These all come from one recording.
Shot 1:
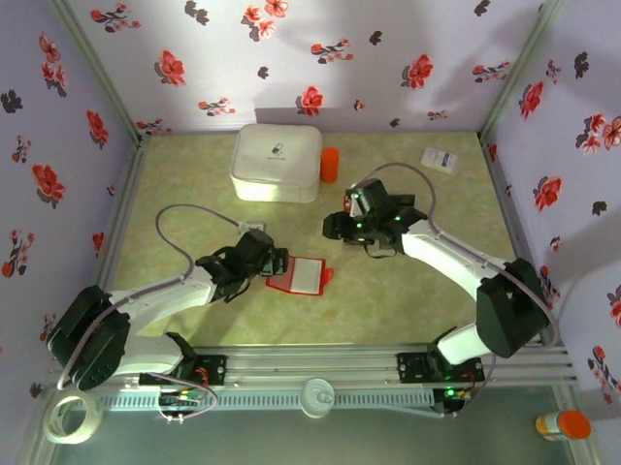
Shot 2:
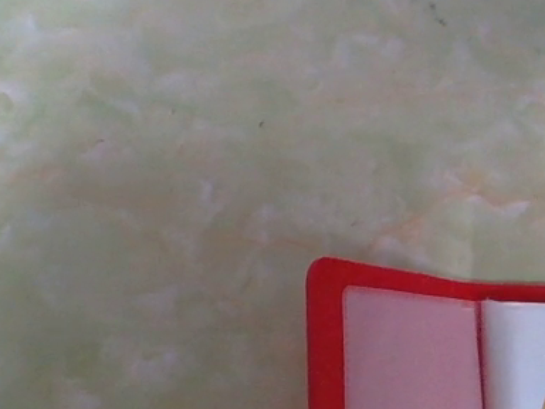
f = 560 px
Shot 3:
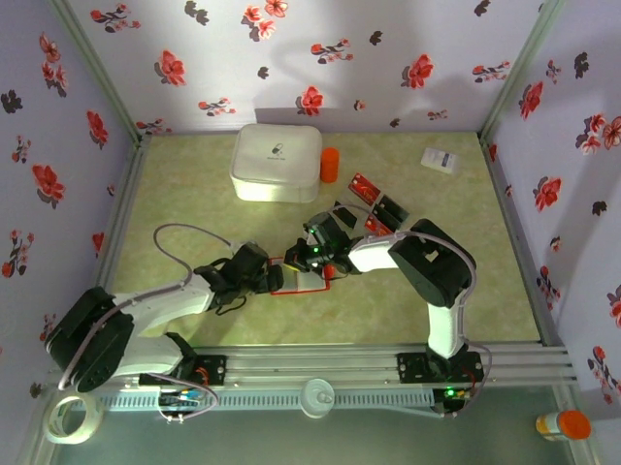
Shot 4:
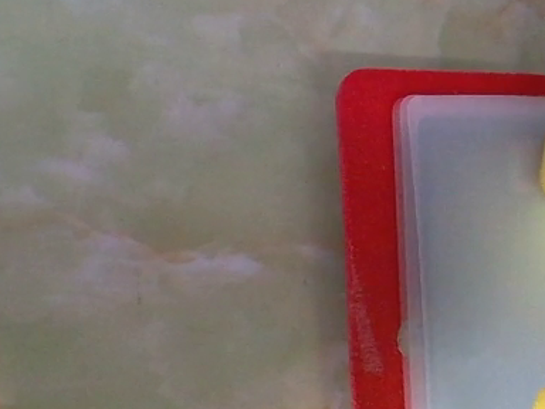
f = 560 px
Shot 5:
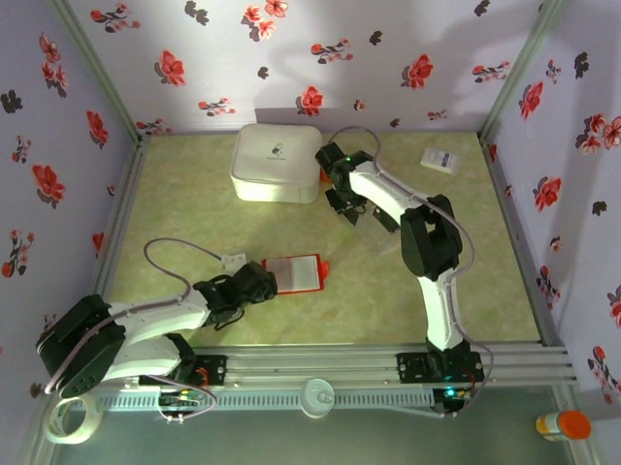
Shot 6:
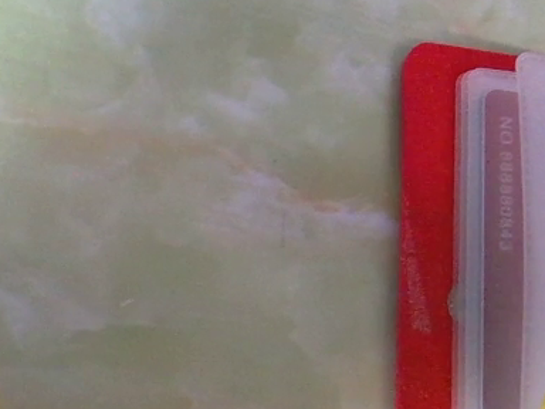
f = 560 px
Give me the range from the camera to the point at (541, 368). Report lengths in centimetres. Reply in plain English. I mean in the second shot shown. 16.6 cm.
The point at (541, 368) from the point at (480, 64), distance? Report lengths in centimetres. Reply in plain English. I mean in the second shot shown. Roughly 10.5 cm.
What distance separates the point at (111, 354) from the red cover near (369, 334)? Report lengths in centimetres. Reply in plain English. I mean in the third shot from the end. It's about 5.1 cm.
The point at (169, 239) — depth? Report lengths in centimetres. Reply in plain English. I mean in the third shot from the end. I'd estimate 11.0 cm.
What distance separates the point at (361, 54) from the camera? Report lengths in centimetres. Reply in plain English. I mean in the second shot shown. About 19.4 cm.
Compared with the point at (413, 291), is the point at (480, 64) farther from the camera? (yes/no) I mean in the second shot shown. Yes
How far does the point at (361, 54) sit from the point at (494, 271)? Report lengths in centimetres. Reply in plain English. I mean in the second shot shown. Around 8.5 cm.
